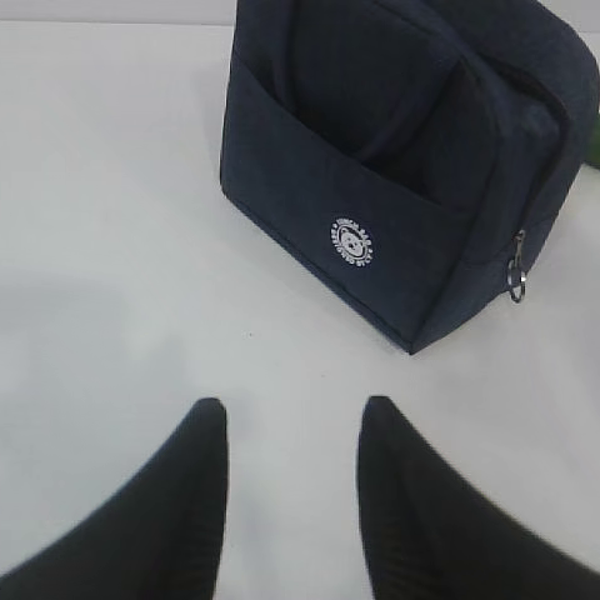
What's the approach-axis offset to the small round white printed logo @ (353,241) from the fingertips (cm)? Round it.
~26 cm
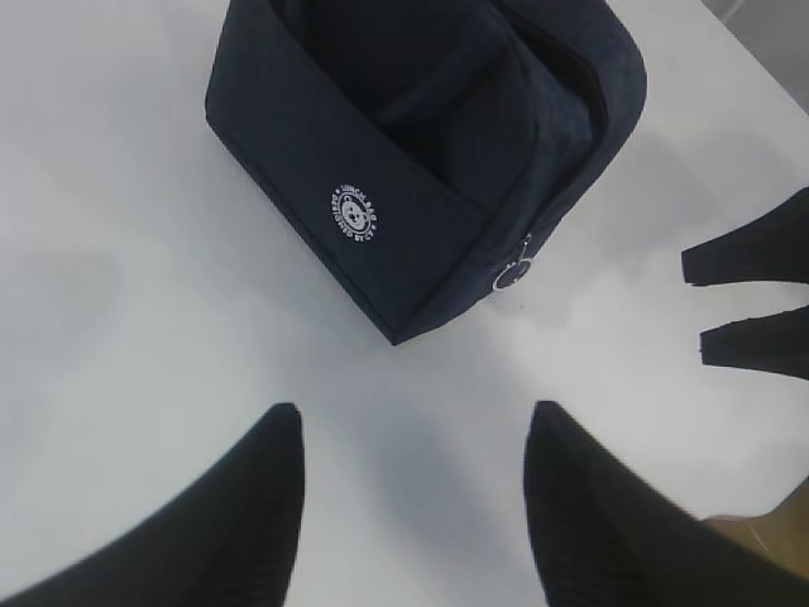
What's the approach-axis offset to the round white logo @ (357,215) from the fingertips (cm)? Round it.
~23 cm
